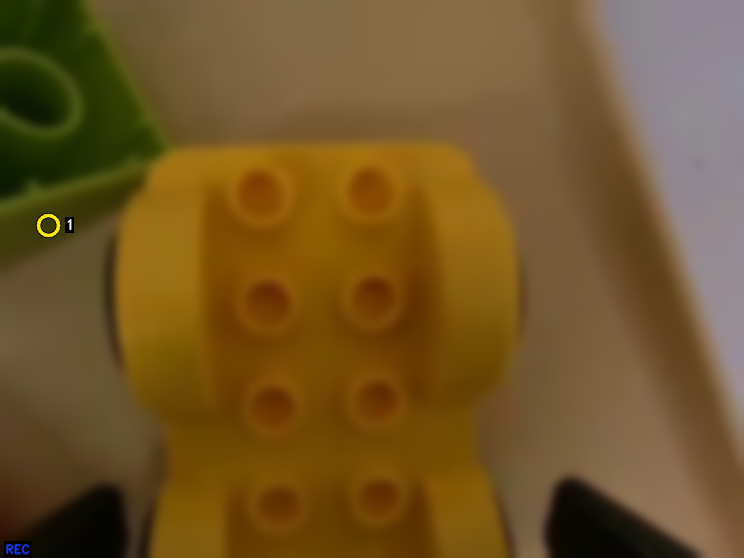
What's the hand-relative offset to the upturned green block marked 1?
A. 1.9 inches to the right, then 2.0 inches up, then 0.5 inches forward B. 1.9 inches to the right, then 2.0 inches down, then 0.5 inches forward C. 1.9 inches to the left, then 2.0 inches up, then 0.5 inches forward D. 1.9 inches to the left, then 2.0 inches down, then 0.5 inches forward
C
